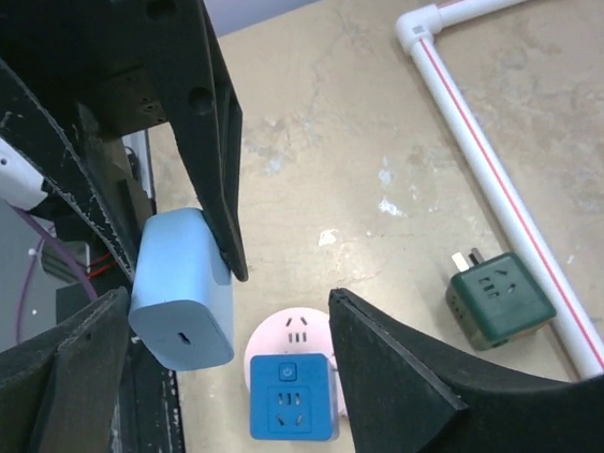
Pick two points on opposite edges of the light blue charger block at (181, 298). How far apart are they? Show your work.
Physical span ≈ 5.8 cm
Edge pixels: (181, 209), (181, 370)
Span in the image = 370 - 209 = 161 px
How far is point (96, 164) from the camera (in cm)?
15.5
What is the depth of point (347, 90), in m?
0.551
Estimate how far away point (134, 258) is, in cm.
17.3
